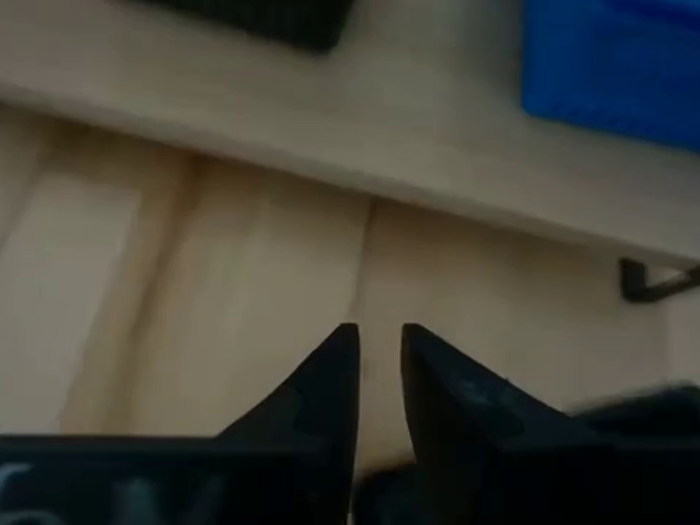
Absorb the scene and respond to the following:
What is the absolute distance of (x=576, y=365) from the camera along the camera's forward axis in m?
0.20

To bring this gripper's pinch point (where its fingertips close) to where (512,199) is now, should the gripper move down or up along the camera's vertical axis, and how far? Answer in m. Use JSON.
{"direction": "up", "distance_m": 0.044}

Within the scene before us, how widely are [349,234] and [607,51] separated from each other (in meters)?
0.11

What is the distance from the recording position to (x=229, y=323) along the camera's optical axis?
184 mm

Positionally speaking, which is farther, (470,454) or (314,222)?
(314,222)

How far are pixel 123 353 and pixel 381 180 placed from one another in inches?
4.53

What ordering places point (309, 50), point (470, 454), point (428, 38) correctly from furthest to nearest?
point (428, 38)
point (309, 50)
point (470, 454)

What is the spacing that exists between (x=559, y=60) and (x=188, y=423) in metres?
0.17

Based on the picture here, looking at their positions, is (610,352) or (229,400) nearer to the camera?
(229,400)

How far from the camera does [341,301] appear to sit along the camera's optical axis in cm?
19.4

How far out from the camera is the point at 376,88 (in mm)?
182

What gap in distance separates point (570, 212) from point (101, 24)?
0.19m

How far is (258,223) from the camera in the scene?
198 mm

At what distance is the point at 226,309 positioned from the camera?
18.5 cm

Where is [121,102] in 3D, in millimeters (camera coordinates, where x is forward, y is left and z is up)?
(161, 79, 55)

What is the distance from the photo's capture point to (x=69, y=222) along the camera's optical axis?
0.19 m

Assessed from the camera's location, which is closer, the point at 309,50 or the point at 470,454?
the point at 470,454

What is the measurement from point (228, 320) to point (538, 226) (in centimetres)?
12.4

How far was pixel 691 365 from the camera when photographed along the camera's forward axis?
21.1 centimetres

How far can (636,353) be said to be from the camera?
0.21 metres

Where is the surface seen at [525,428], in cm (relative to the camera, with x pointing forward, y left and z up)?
(6.1, -2.3, -2.2)

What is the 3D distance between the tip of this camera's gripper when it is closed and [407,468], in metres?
0.09

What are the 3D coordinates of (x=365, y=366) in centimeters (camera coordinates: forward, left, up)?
(18.8, -0.6, -4.2)

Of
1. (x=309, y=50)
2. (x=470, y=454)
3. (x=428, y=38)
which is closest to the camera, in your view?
(x=470, y=454)

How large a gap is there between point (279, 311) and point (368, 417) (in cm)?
5.4

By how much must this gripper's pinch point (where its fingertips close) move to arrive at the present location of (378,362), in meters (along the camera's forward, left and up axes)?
(0.080, -0.003, -0.020)

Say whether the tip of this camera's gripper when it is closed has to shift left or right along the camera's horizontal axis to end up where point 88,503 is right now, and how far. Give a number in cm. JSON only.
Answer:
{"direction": "left", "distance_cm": 2.8}
